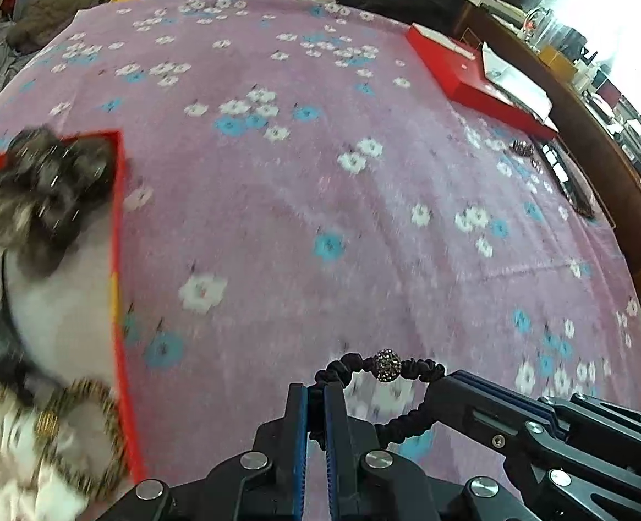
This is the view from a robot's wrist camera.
Operator: What depth does the camera see the surface at (495,110) at? Give it in cm. Tell me briefly.
Robot: 43.4 cm.
Operator: Along the camera's depth axis, how much farther is the surface at (447,367) than the surface at (130,398)? Give it in cm. Tell me briefly.
Robot: 6.1 cm farther.
Operator: Which is the more distant of the surface at (359,230) and the surface at (568,272)? Tell me briefly.
Robot: The surface at (568,272) is farther.
